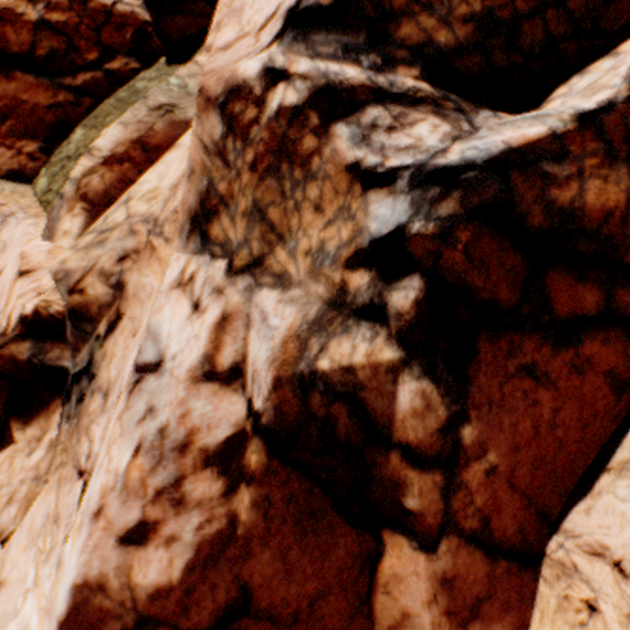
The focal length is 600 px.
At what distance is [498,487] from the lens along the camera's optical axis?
24.7ft

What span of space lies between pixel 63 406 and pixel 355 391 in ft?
39.6

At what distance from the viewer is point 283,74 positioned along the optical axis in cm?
835

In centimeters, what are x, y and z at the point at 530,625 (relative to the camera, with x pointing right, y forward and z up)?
(276, 765, -387)

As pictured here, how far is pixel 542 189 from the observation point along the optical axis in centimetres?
694

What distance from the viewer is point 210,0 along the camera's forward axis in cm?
2445

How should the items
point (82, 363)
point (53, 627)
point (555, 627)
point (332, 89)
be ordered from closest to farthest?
point (555, 627) → point (332, 89) → point (53, 627) → point (82, 363)

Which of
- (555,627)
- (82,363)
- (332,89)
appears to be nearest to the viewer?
(555,627)

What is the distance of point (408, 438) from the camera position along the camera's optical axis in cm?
758

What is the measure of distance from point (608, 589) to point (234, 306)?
5.85m

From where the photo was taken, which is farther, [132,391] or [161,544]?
[132,391]

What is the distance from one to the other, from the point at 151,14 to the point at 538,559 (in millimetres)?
24942

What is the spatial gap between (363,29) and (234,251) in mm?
3774

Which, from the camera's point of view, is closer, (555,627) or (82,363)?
(555,627)

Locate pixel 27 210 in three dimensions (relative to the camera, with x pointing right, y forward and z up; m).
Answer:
(-10.76, 25.12, 4.19)

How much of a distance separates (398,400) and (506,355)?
4.84ft

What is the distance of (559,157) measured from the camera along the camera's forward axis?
7.01m

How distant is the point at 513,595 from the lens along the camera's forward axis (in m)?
7.63

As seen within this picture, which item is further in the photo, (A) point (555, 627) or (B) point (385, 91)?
(B) point (385, 91)

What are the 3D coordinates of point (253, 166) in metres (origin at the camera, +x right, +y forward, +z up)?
(-0.82, 8.74, 2.15)

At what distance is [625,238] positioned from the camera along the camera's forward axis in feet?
23.9

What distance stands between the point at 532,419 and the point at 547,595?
213 centimetres

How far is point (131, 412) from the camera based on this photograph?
9.12 m
